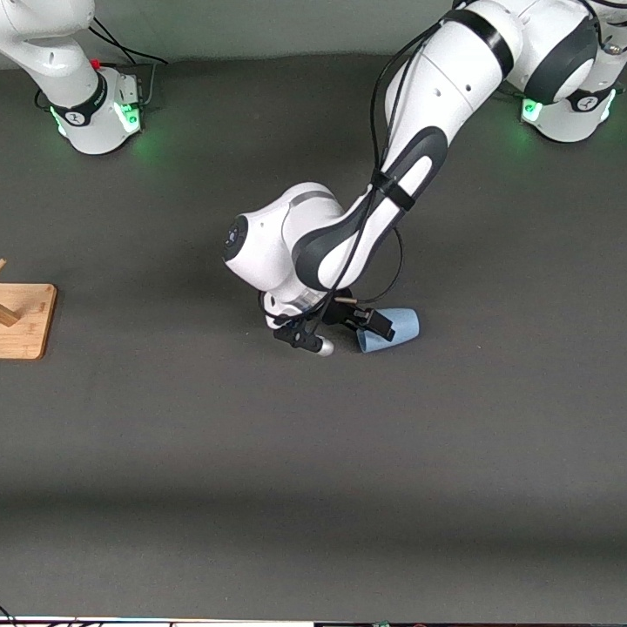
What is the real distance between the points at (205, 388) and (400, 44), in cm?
90.8
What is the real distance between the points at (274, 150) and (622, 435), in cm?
88.6
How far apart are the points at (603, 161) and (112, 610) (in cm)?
128.0
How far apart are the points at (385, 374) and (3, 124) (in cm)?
104.7
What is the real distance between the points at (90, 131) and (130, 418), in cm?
61.4
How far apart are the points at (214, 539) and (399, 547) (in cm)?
31.7
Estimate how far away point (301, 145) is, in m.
1.24
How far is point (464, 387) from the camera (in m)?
1.05
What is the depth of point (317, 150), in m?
1.24
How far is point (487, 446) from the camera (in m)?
1.01
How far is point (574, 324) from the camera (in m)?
1.08
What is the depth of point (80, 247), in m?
1.19
